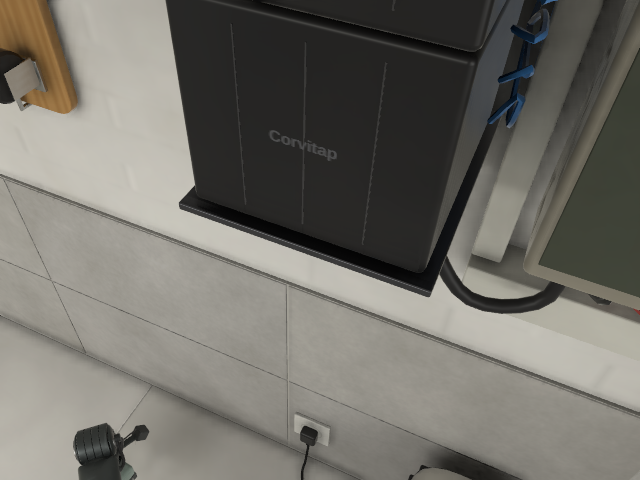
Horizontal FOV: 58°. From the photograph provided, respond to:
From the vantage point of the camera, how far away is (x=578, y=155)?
0.40m

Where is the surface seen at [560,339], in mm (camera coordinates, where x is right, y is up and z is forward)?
(323, -134, 771)

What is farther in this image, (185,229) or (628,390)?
(185,229)

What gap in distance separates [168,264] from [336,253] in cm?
67.0

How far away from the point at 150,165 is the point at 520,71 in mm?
633

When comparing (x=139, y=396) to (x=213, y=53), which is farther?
(x=139, y=396)

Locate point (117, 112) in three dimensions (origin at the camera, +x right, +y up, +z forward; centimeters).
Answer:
(-29.6, 18.6, 83.9)

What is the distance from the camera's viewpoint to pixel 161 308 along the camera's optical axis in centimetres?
117.6

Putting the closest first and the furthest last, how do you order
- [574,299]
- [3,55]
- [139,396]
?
[574,299] < [3,55] < [139,396]

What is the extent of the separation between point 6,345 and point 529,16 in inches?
60.48

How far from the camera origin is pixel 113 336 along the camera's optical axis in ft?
4.52

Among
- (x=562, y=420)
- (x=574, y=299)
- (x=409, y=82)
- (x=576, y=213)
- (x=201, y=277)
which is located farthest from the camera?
(x=201, y=277)

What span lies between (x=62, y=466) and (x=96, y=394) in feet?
0.61

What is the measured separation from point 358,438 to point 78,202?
726 millimetres

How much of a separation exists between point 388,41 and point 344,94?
4.6cm

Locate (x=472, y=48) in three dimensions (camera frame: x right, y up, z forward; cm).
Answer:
(8.0, 10.0, 30.0)

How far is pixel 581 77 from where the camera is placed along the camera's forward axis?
53.3 centimetres

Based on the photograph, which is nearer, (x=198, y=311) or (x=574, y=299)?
(x=574, y=299)

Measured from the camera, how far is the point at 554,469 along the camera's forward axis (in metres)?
0.97

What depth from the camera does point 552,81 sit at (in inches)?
19.92

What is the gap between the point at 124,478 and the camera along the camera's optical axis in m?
1.15

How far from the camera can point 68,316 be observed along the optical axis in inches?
55.63

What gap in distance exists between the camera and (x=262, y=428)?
1373 mm
